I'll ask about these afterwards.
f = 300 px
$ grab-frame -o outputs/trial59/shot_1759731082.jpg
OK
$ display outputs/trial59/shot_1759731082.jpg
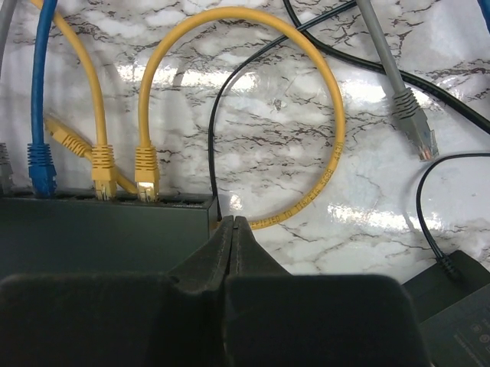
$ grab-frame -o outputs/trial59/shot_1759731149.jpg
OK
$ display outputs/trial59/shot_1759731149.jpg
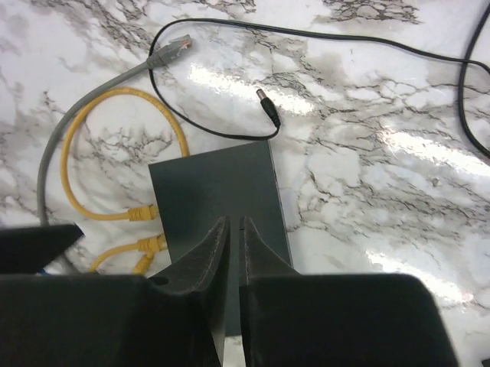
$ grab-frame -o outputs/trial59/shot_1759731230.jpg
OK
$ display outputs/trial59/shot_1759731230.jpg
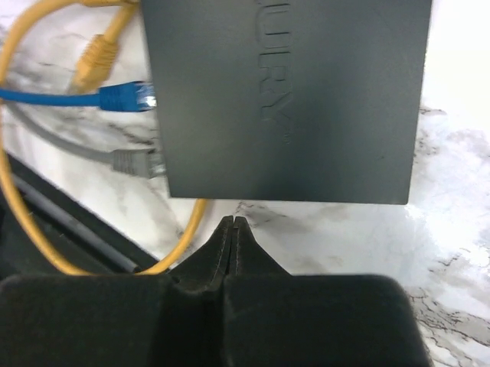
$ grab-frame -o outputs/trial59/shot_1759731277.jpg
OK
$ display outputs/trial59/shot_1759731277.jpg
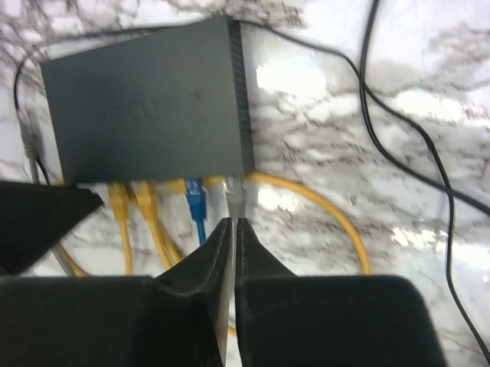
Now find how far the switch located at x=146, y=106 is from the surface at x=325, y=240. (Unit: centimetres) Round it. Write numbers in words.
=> sixteen centimetres
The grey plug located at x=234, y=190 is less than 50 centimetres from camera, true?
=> yes
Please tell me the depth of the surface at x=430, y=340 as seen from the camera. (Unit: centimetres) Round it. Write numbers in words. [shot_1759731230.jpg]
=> sixteen centimetres
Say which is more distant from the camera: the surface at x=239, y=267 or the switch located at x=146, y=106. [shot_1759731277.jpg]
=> the switch located at x=146, y=106
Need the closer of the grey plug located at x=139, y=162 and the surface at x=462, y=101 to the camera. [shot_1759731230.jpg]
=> the surface at x=462, y=101
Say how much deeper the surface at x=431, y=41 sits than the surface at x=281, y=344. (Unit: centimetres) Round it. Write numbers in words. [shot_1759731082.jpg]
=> fourteen centimetres
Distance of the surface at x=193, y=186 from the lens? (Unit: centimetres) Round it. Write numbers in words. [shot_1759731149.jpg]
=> twenty-four centimetres
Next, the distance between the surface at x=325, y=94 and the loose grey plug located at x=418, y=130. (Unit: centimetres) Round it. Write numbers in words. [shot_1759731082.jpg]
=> six centimetres
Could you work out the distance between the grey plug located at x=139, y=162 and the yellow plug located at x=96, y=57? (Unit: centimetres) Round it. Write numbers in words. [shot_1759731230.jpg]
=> six centimetres
